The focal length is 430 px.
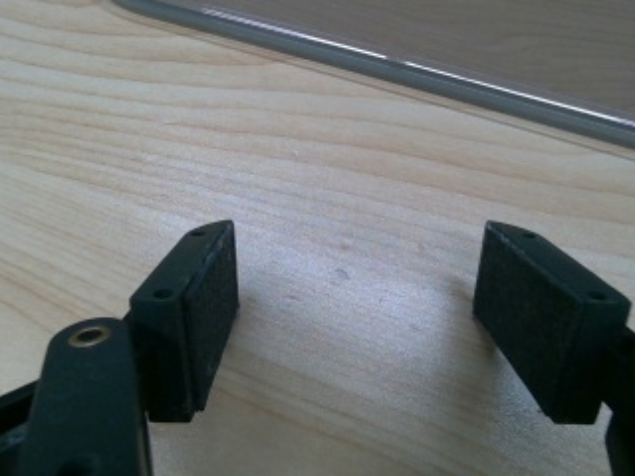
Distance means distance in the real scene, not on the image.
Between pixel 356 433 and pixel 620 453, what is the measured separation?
0.048 m

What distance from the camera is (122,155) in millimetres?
130

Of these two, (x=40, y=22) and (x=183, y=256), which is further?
(x=40, y=22)

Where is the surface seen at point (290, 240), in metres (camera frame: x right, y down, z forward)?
(-0.007, 0.001, 0.115)

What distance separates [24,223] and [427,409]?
0.115 metres

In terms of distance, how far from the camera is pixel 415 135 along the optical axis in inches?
5.19

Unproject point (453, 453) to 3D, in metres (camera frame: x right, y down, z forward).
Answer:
(0.028, 0.045, 0.089)

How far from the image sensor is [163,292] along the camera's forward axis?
0.202 feet

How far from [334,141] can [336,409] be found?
0.076 metres

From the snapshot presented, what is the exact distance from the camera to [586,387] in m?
0.067

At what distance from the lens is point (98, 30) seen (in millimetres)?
159

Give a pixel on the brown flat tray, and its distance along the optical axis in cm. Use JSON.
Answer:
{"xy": [540, 48], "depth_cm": 14.8}

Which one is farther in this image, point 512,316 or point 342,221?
point 342,221

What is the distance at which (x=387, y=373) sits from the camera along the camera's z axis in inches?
3.84

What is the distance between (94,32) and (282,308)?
13.0 cm

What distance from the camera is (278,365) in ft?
0.324

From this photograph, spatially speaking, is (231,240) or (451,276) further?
(451,276)

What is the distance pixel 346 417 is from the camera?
9.3 centimetres
